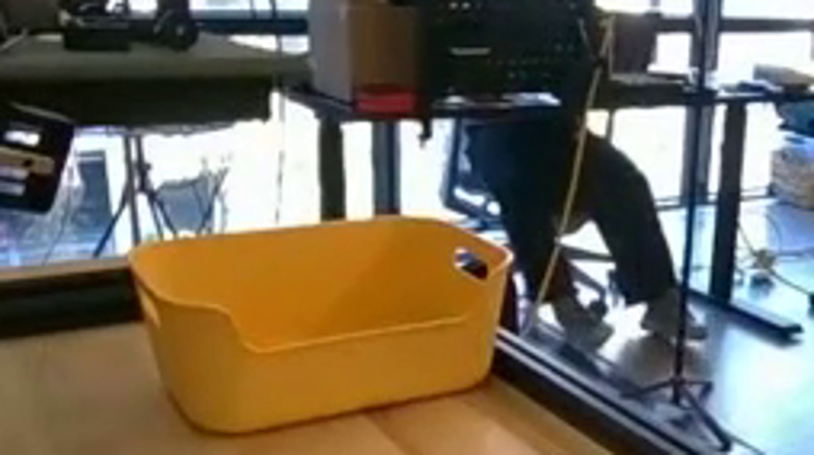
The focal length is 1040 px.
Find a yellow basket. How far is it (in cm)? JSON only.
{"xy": [341, 280], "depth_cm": 68.5}
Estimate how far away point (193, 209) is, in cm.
314.6
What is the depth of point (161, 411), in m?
0.58
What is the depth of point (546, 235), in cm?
280.9
